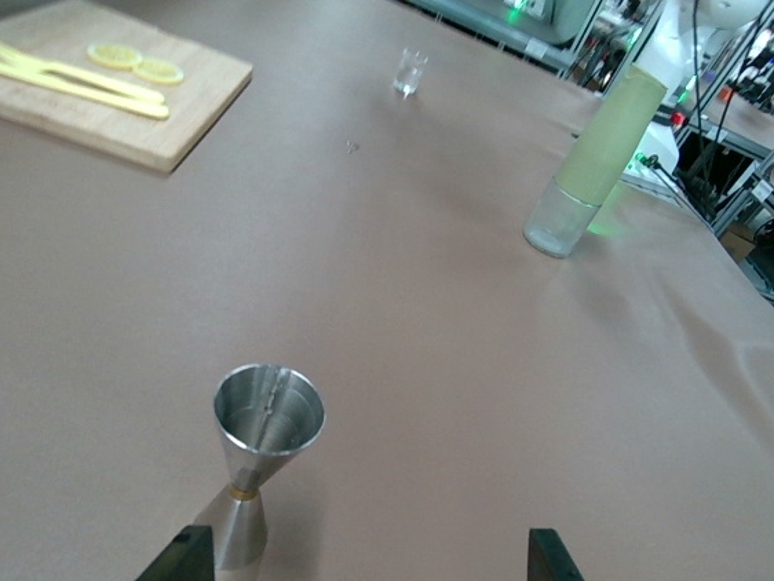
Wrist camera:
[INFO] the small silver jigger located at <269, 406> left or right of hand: Left.
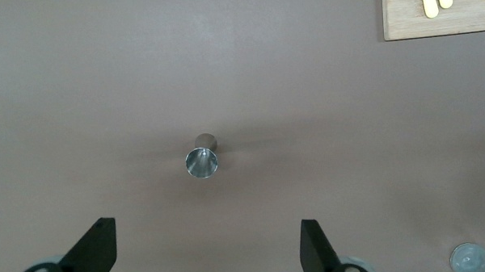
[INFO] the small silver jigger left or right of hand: Left.
